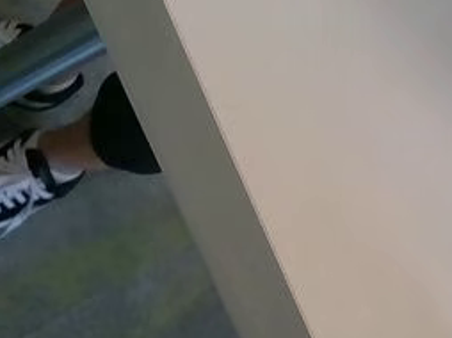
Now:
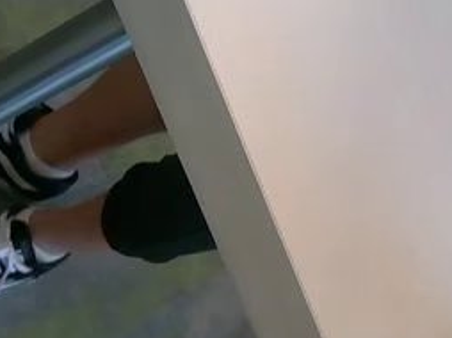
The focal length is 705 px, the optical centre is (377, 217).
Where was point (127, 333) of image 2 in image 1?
[170, 257]
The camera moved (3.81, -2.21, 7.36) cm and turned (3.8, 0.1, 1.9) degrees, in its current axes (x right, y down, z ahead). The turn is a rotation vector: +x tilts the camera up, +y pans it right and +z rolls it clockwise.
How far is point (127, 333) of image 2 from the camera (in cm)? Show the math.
In image 1: (170, 257)
Lens distortion: small
Corrected for the turn = (170, 257) rotated by (-3.8, -0.1, -1.9) degrees = (170, 311)
Parallax in x = 170 - 127 = 43 px
Pixels from centre = 170 - 377 = -207 px
Depth = (focal length · move right - pixels from centre · move ahead) / parallax = (705 · 3.81 - (-207) · 7.36) / 43 = (2686.05 - (-1523.52)) / 43 = 4209.57 / 43 = 97.9 cm
